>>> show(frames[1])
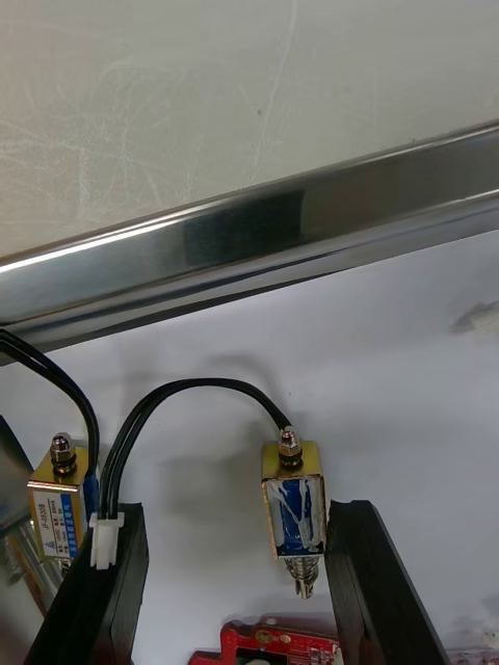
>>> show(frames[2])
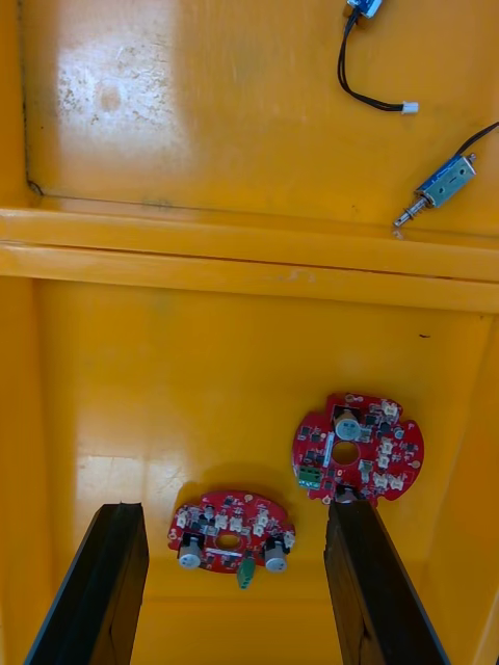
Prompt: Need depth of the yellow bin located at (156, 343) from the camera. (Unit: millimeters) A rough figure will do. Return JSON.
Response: {"value_mm": 268}

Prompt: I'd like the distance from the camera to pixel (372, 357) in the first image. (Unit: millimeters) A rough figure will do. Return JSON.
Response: {"value_mm": 110}

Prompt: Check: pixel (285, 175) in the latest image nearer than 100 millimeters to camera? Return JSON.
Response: {"value": false}

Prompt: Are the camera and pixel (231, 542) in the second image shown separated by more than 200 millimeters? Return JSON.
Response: {"value": true}

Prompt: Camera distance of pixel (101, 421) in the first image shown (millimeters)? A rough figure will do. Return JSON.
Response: {"value_mm": 115}

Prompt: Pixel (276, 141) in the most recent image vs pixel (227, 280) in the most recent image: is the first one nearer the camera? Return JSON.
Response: {"value": false}

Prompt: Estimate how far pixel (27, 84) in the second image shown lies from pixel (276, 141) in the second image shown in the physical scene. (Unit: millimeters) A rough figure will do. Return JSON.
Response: {"value_mm": 141}

